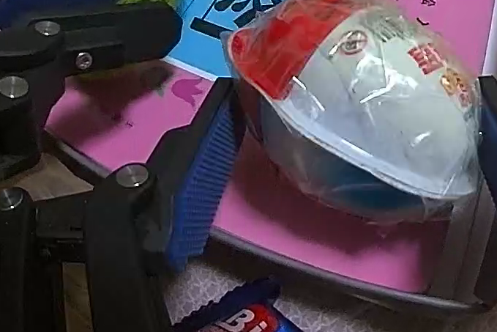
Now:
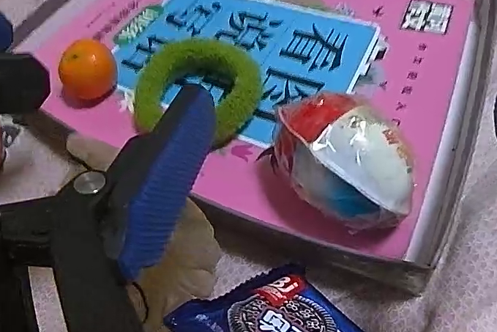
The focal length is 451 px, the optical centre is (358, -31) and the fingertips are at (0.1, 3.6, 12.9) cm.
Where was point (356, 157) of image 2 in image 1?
[365, 111]
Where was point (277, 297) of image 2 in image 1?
out of view
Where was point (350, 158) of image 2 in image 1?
[352, 117]
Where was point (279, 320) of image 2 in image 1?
out of view
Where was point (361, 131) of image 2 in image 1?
[370, 56]
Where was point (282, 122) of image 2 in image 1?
[235, 56]
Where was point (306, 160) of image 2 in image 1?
[278, 127]
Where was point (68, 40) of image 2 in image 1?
out of view
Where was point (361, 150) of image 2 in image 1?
[374, 95]
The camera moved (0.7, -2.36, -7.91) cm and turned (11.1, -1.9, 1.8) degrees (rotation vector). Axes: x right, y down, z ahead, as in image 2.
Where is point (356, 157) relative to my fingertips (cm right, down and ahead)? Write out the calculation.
In image 1: (365, 111)
Lens distortion: too large to triangulate
Depth by eye: about 16.3 cm
Right of the camera: about -0.1 cm
Down from the camera: about 7.2 cm
From the fingertips = (right, down, depth) - fingertips = (-0.1, 7.2, 16.3) - (0.1, 3.6, 12.9) = (-0.2, 3.6, 3.4) cm
Would the fingertips close on that exact spot? no
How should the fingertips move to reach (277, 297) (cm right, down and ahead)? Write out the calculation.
In image 1: out of view, so can't triangulate
Depth by eye: about 13.3 cm
Right of the camera: about -3.0 cm
Down from the camera: about 12.2 cm
From the fingertips = (right, down, depth) - fingertips = (-3.0, 12.2, 13.3) - (0.1, 3.6, 12.9) = (-3.1, 8.6, 0.4) cm
Would the fingertips close on that exact spot? no
